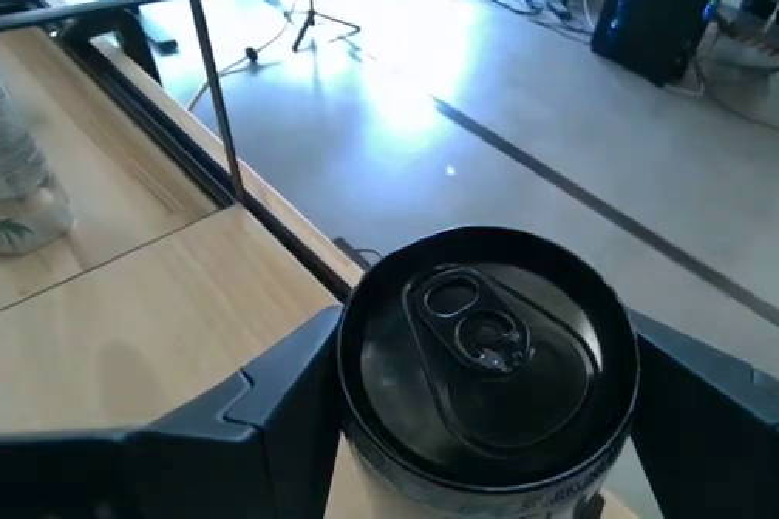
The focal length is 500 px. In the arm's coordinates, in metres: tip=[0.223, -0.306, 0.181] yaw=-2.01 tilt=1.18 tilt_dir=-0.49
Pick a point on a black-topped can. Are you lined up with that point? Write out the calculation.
Black-topped can: at (489, 357)
Going straight down, the gripper lands at: (491, 327)
Offset right in the image ~ -0.005 m
Offset up in the image ~ -0.021 m
Image right, in the arm's axes = (cos(yaw), sin(yaw)) = (cos(-2.01), sin(-2.01)) = (-0.425, -0.905)
Image up, in the arm's axes = (-sin(yaw), cos(yaw)) = (0.905, -0.425)
Move = offset right * image right + offset up * image up = -0.005 * (-0.425, -0.905) + (-0.021) * (0.905, -0.425) = (-0.017, 0.013) m
Target = tip + move = (0.223, -0.306) + (-0.017, 0.013) = (0.206, -0.293) m
Length of the move = sqrt((-0.017)**2 + 0.013**2) = 0.021 m
Lined up (within 0.02 m)? 0.021 >= 0.02, so no
